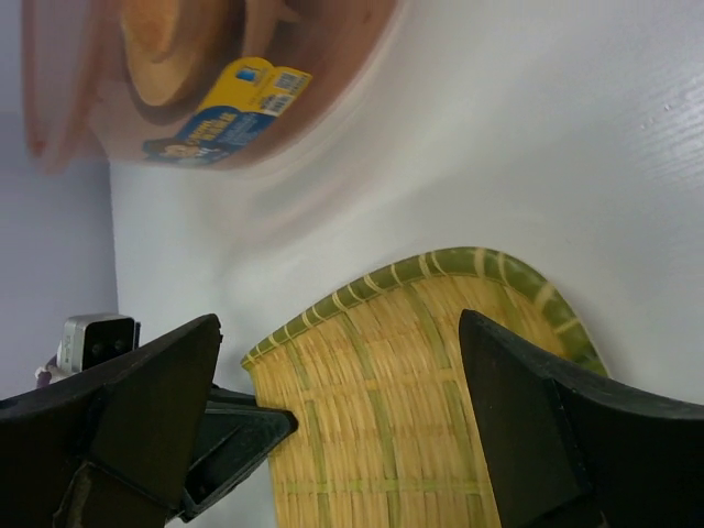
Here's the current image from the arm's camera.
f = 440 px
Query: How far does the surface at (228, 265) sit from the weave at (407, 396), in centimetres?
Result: My estimate is 24.5cm.
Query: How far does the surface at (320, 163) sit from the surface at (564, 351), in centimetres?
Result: My estimate is 20.4cm.
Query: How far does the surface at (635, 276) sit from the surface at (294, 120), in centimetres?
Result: My estimate is 22.0cm.
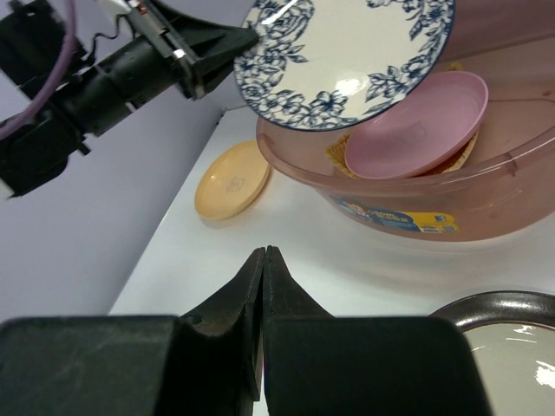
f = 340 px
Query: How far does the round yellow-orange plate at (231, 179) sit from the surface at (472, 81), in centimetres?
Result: My estimate is 47.0cm.
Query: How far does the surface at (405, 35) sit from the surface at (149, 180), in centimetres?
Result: My estimate is 72.3cm.
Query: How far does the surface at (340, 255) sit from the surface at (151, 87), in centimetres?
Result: My estimate is 30.9cm.
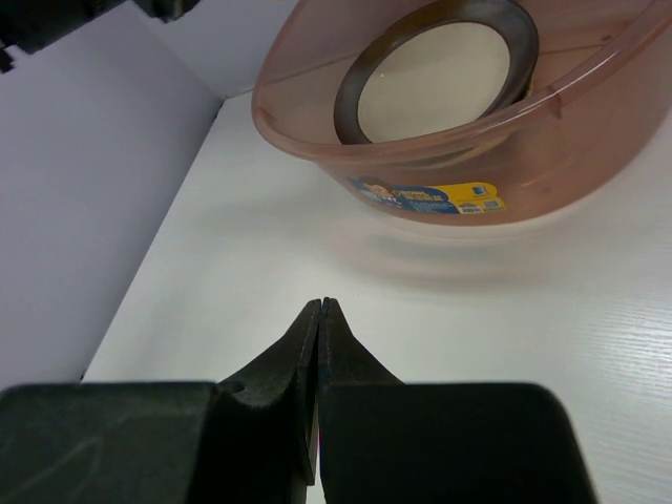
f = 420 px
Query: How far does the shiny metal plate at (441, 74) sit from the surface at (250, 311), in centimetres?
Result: My estimate is 35.7cm.
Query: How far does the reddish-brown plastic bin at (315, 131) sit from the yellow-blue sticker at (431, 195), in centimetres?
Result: My estimate is 19.1cm.
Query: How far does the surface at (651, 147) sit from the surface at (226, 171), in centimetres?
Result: My estimate is 61.6cm.
